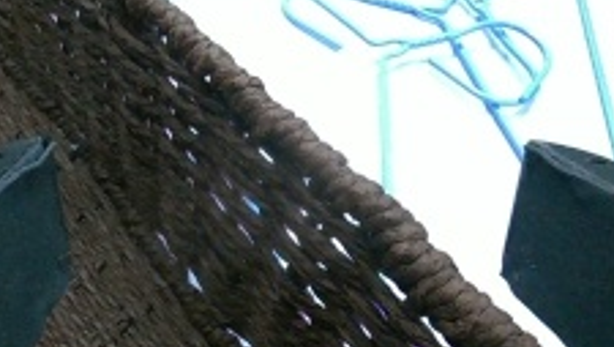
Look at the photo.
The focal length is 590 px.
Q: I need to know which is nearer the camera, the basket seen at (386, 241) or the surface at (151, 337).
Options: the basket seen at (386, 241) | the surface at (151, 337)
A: the basket seen at (386, 241)
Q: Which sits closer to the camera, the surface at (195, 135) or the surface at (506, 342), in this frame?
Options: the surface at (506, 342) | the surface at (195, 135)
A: the surface at (506, 342)
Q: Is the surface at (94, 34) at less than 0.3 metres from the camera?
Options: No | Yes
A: Yes
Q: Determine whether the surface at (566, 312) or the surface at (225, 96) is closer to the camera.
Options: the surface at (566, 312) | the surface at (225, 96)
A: the surface at (566, 312)
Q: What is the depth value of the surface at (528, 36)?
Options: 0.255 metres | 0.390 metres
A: 0.390 metres
